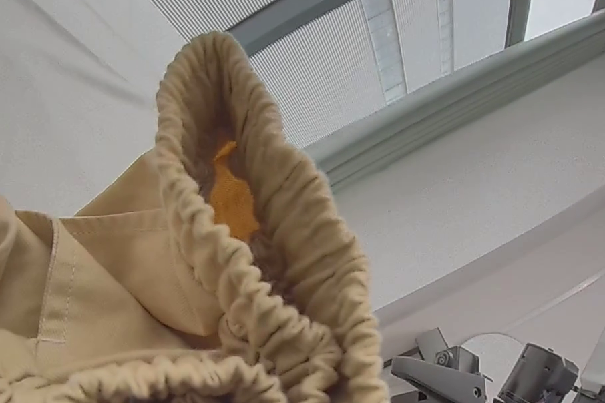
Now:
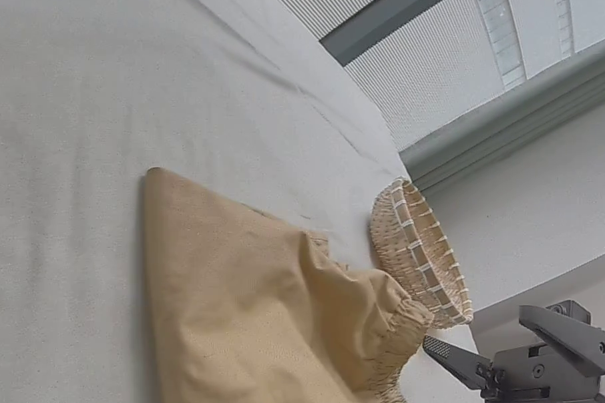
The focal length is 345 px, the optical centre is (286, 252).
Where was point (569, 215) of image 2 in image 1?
[446, 224]
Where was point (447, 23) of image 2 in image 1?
[330, 38]
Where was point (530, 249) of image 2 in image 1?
[408, 258]
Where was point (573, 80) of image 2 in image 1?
[451, 98]
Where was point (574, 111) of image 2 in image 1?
[452, 127]
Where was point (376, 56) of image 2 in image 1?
[257, 67]
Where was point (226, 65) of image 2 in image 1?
[52, 78]
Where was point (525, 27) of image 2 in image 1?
[408, 45]
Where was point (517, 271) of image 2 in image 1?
[397, 279]
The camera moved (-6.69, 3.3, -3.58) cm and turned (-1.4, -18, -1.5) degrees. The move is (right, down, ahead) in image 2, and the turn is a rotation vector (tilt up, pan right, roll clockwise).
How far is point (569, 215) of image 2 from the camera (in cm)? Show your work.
In image 1: (446, 224)
Lens distortion: too large to triangulate
Estimated depth ≈ 152.5 cm
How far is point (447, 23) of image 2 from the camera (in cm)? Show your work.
In image 1: (330, 38)
Lens distortion: too large to triangulate
Estimated depth ≈ 118.0 cm
